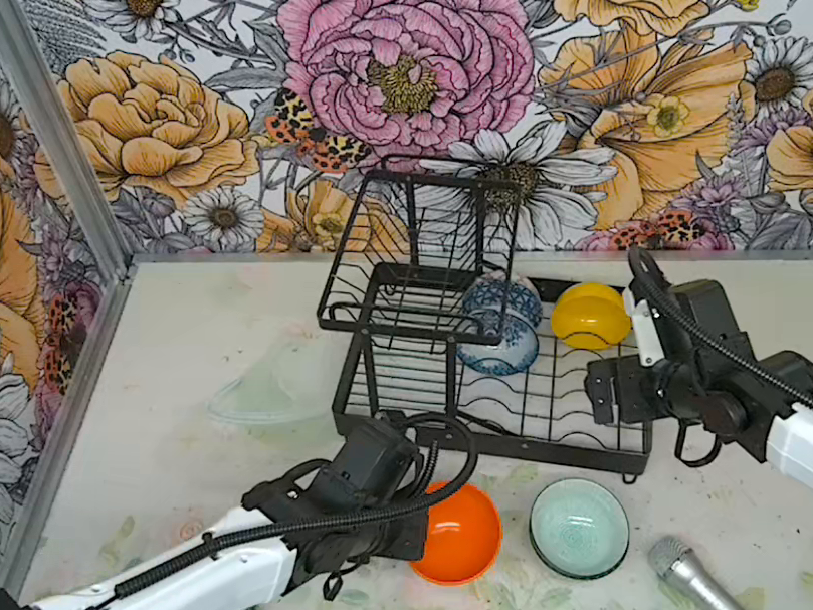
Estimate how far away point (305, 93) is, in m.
1.055
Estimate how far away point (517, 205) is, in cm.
121.2
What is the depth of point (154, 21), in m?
0.971
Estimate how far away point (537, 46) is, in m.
1.003
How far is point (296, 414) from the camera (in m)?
1.061
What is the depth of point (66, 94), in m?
1.047
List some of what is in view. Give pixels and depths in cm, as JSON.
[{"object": "silver microphone", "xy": [672, 555], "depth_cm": 87.9}]
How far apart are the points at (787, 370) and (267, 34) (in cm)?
75.5
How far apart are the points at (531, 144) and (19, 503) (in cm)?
85.8
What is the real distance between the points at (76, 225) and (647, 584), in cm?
95.8
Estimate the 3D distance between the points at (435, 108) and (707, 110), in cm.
38.3
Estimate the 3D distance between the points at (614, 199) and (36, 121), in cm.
83.4
